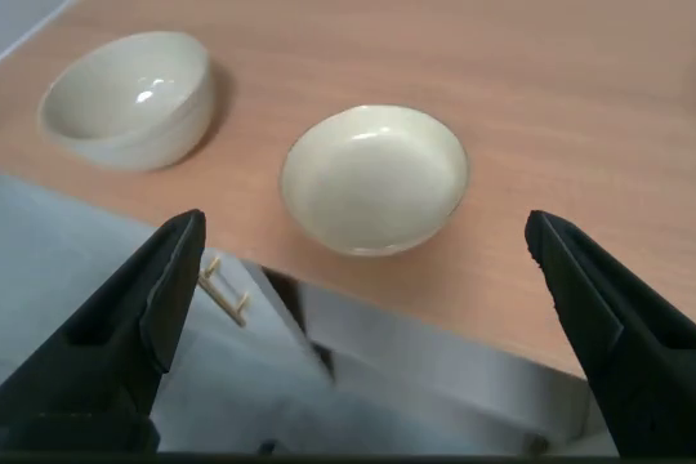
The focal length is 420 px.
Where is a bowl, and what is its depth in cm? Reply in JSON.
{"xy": [128, 98], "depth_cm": 41.0}
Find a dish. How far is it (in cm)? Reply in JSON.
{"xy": [375, 177], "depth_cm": 33.9}
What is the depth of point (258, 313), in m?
0.530
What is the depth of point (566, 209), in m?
0.300
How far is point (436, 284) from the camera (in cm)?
27.8
